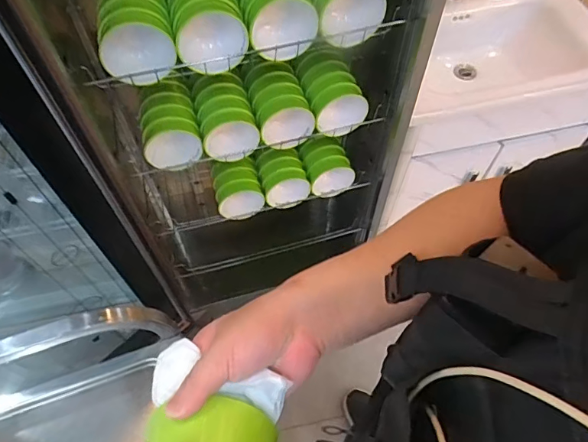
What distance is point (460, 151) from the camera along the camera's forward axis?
1.189 meters

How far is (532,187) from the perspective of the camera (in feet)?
1.287

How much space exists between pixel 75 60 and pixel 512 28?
1.127 metres

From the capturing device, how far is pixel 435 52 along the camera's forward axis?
129.3 cm

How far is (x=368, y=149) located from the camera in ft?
3.653

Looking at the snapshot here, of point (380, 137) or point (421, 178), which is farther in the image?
point (421, 178)

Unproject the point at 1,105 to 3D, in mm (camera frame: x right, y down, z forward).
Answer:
(-368, -146, 570)

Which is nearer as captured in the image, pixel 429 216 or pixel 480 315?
pixel 480 315

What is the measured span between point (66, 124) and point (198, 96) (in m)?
0.338

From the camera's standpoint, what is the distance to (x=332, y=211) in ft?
4.279

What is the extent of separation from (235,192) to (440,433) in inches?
33.40

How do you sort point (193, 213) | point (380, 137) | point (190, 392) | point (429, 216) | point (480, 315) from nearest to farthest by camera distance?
point (480, 315), point (190, 392), point (429, 216), point (380, 137), point (193, 213)

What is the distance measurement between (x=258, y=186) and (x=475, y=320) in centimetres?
85.6

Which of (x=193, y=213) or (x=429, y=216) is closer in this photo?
(x=429, y=216)

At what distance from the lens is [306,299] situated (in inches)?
14.49

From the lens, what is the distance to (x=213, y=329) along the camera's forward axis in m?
0.375

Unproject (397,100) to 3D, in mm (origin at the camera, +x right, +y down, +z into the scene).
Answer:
(212, -246, 936)

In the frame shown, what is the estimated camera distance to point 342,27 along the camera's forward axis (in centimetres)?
78.7

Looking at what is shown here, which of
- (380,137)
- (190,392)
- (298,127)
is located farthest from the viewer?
(380,137)

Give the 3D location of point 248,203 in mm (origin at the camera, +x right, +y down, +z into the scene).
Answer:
(-111, -42, 1107)

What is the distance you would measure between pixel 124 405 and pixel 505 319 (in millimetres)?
670

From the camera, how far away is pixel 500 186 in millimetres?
427

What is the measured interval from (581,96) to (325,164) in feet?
2.049
